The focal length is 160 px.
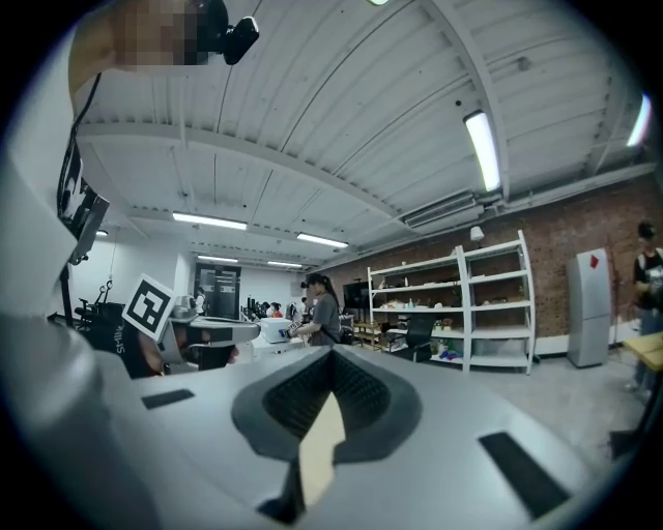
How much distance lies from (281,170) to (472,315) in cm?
353.5

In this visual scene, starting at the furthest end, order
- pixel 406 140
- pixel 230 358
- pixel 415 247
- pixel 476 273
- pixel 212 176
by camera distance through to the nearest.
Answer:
1. pixel 415 247
2. pixel 476 273
3. pixel 212 176
4. pixel 406 140
5. pixel 230 358

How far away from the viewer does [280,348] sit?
62.44 inches

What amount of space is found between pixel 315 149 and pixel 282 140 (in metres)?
0.365

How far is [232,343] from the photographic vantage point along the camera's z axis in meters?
0.193

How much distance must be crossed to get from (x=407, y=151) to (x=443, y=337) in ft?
9.485

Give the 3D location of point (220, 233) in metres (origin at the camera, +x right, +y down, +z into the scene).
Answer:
(-2.746, -0.822, 3.253)

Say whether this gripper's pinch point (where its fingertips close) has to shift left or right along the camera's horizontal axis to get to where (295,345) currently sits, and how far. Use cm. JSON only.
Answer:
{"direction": "left", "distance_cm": 44.1}

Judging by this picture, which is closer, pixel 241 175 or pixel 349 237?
pixel 241 175

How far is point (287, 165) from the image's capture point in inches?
58.54

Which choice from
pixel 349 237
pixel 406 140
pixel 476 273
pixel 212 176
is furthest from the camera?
pixel 349 237

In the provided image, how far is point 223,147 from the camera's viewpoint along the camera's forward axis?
1090mm

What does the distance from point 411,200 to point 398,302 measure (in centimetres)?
202.4

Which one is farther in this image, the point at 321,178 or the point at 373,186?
the point at 373,186

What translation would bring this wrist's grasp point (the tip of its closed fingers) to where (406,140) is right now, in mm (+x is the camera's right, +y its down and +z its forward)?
(770, -1392, 1184)

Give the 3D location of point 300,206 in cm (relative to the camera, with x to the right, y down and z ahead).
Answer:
(-56.2, -104.0, 253.8)

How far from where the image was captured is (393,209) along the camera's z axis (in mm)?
2623

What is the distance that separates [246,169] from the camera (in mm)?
1610

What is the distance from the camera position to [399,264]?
11.657 feet

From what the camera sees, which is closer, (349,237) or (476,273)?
(476,273)

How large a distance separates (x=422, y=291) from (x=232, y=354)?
3467 mm

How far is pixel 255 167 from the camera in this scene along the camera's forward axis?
1.607 metres

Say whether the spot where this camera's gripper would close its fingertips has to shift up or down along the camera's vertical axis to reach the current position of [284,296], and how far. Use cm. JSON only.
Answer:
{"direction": "down", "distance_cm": 95.5}

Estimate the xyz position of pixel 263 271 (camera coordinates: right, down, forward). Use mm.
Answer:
(-2409, 150, 5099)

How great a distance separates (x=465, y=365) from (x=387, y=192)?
2.899 metres

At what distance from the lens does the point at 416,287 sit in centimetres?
258.0

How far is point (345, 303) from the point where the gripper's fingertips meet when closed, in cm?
446.9
